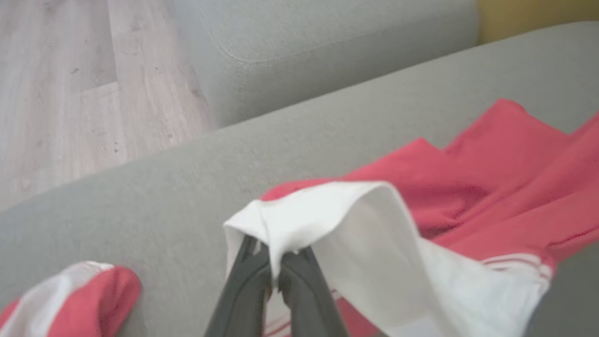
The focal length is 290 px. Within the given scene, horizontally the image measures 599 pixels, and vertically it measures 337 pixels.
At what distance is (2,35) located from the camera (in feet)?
3.99

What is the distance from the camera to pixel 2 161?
0.78m

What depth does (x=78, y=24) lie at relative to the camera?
1.25m

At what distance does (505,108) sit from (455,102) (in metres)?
0.06

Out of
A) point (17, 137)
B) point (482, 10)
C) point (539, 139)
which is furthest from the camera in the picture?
point (17, 137)

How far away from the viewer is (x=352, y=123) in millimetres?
357

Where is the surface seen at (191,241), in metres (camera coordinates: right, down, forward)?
(-0.100, 0.067, 0.258)

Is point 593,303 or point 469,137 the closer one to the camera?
point 593,303

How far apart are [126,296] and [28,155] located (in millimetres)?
902

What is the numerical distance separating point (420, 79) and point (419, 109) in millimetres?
73

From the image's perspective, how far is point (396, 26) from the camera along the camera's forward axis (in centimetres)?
56.3

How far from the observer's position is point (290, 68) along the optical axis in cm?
51.6

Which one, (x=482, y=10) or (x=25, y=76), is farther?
(x=25, y=76)

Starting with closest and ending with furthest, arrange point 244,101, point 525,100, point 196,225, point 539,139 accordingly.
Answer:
point 196,225
point 539,139
point 525,100
point 244,101

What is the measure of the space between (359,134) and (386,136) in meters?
0.03

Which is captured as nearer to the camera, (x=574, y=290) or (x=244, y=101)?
(x=574, y=290)

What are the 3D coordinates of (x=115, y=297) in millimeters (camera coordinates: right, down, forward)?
(-142, 100, 206)

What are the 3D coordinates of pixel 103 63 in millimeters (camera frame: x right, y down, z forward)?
(-744, -403, 1069)

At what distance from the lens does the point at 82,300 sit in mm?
182

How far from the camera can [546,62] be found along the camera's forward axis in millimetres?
433

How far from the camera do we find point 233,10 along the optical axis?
1.846 ft

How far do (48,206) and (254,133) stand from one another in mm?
248

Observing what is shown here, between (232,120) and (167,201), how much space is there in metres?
0.30
